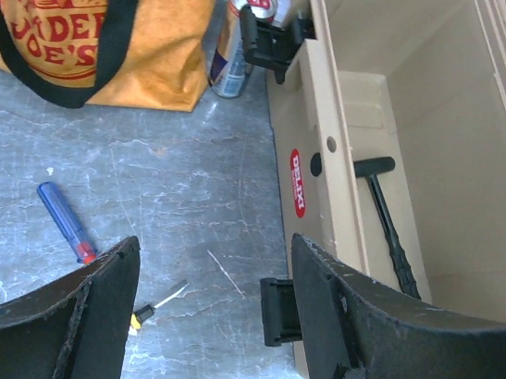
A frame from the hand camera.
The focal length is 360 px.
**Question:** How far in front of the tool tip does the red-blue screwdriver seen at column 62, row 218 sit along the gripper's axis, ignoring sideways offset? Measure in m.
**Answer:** Ignoring sideways offset, the red-blue screwdriver seen at column 62, row 218 is ahead of the fingertips along the gripper's axis by 0.151 metres.

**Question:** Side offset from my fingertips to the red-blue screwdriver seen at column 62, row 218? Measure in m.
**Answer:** Measured left/right from the fingertips, the red-blue screwdriver seen at column 62, row 218 sits 0.164 metres to the left.

